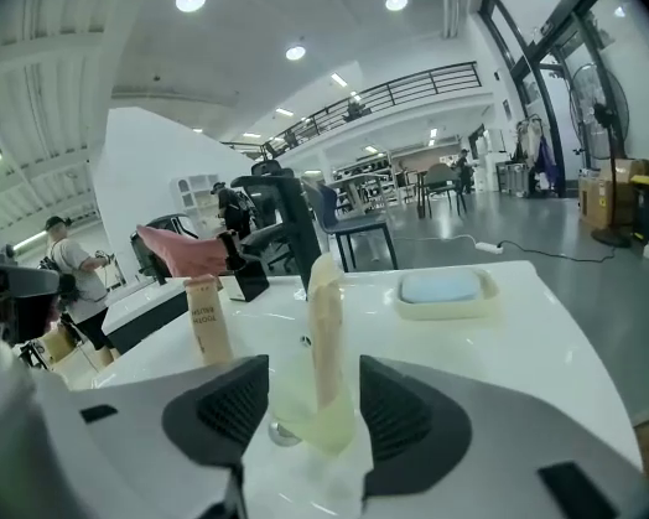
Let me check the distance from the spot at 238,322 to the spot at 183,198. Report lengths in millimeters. Estimated: 3625 millimeters.
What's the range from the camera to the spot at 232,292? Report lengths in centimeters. The camera is 34.9 centimeters from the spot at 232,292.
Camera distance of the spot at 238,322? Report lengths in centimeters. It's roughly 30.0 centimeters from the lens.
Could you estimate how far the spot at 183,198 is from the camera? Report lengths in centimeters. It's about 277.3 centimeters away.
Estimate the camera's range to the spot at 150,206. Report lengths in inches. Depth: 88.3 inches.
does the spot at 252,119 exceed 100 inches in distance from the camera Yep.
